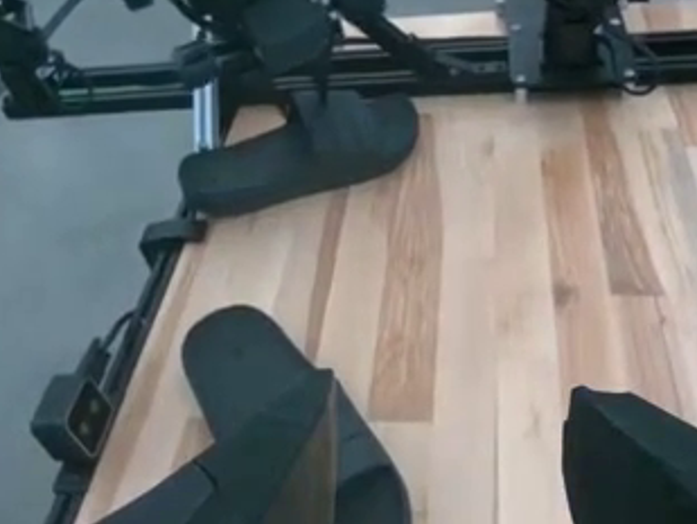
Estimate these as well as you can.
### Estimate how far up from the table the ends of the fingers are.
34.1 centimeters.

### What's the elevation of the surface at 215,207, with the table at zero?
1.7 centimeters.

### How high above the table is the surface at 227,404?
4.2 centimeters.

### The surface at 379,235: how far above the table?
0.0 centimeters.

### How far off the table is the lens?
43.3 centimeters.

